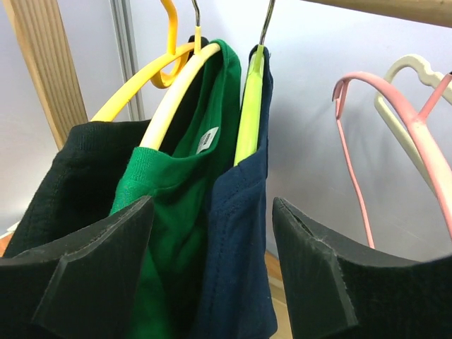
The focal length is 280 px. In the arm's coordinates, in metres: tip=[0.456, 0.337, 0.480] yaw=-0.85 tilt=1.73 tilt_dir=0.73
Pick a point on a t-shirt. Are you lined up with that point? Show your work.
T-shirt: pixel (178, 179)
Spot straight below the gripper: (211, 203)
Gap right in the picture ≈ -0.023 m
Gap up in the picture ≈ 0.032 m
Picture right, in the arm's axes = (cos(yaw), sin(yaw)) = (cos(-0.85), sin(-0.85)) = (0.660, -0.751)
Picture up, in the arm's axes = (-sin(yaw), cos(yaw)) = (0.751, 0.660)
Move = gap right × picture right + gap up × picture up = -0.023 × (0.660, -0.751) + 0.032 × (0.751, 0.660) = (0.009, 0.038) m
Target = tip + move = (0.456, 0.337) + (0.009, 0.038) = (0.465, 0.375) m
Length of the move = √(0.009² + 0.038²) = 0.039 m
Lined up (within 0.02 m)? 0.039 ≥ 0.02, so no
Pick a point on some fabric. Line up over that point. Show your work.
Fabric: pixel (236, 307)
Spot straight below the gripper: (211, 203)
Gap right in the picture ≈ 0.014 m
Gap up in the picture ≈ -0.044 m
Picture right, in the arm's axes = (cos(yaw), sin(yaw)) = (cos(-0.85), sin(-0.85)) = (0.660, -0.751)
Picture up, in the arm's axes = (-sin(yaw), cos(yaw)) = (0.751, 0.660)
Move = gap right × picture right + gap up × picture up = 0.014 × (0.660, -0.751) + (-0.044) × (0.751, 0.660) = (-0.024, -0.040) m
Target = tip + move = (0.456, 0.337) + (-0.024, -0.040) = (0.432, 0.297) m
Length of the move = √((-0.024)² + (-0.040)²) = 0.047 m
Already lined up (within 0.02 m)? 0.047 ≥ 0.02, so no
